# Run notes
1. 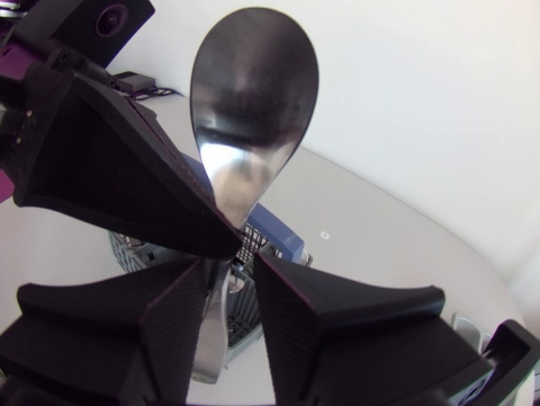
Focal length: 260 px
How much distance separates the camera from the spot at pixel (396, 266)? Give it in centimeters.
46.7
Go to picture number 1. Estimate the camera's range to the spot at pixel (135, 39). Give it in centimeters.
90.1
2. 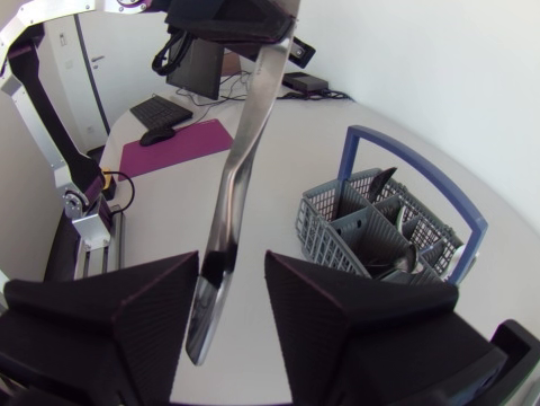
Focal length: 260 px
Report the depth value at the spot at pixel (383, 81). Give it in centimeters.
78.3
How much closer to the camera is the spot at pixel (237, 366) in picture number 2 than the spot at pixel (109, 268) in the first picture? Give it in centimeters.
6.5
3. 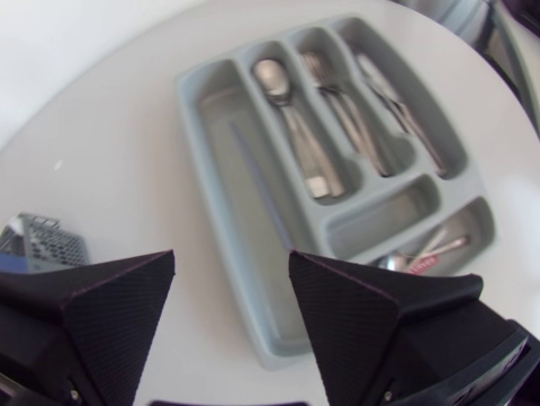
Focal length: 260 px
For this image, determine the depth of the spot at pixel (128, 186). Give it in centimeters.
32.0
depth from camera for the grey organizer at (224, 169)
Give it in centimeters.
30.0
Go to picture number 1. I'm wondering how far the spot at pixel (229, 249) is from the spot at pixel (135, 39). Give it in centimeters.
127.5
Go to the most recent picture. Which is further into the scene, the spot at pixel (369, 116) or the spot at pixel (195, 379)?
spot at pixel (369, 116)
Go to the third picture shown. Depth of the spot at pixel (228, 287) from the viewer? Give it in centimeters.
26.1
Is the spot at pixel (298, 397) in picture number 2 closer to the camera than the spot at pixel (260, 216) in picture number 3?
Yes.
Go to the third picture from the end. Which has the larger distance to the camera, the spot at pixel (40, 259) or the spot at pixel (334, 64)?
spot at pixel (334, 64)
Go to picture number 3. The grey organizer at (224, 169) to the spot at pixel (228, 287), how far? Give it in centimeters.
13.7
